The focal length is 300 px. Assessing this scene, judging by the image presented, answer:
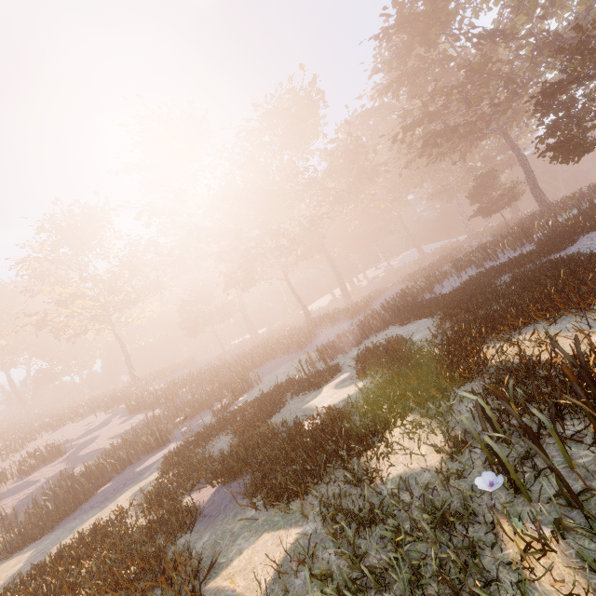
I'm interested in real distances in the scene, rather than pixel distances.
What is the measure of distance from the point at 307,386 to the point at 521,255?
1260cm

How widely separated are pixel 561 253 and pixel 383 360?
9.85 meters

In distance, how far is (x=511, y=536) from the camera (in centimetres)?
309

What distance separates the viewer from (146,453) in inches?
718

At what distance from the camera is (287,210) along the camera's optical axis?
148 ft

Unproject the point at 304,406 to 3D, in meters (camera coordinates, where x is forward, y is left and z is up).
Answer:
(11.20, -0.23, -4.08)

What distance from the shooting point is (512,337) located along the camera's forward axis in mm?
7590

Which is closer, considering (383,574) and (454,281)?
(383,574)

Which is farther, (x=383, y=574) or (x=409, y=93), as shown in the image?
(x=409, y=93)

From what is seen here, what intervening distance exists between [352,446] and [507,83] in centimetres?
2946

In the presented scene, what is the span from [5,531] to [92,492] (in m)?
4.15

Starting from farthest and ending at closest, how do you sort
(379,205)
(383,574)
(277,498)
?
(379,205)
(277,498)
(383,574)

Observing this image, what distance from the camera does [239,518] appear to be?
20.5 ft

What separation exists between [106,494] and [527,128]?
229 ft

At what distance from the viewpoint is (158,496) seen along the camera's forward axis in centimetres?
946

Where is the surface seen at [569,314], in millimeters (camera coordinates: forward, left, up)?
(7184, -6544, -393)

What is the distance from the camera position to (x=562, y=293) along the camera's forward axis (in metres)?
7.81

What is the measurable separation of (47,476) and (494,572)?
2858 centimetres

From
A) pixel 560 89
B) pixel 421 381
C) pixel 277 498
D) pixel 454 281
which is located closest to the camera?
pixel 277 498

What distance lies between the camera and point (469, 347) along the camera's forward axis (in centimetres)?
739

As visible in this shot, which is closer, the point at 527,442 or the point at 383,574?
the point at 527,442

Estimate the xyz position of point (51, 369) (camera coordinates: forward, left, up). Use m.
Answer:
(62.06, 51.30, -14.84)

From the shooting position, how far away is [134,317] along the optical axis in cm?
4656
